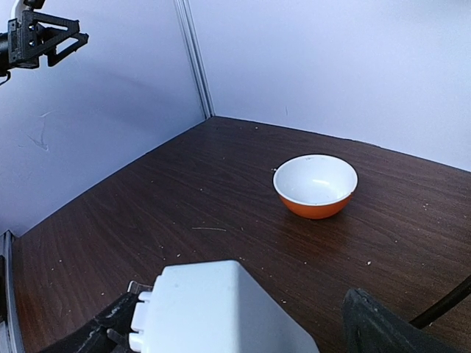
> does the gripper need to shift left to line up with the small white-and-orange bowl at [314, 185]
Nope.
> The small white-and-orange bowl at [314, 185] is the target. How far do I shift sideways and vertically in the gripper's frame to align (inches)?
Shift 4.5 in to the right and 3.0 in down.
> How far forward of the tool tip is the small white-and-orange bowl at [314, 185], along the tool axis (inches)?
Looks like 10.7 in.
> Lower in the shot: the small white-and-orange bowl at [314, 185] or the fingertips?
The fingertips are lower in the shot.
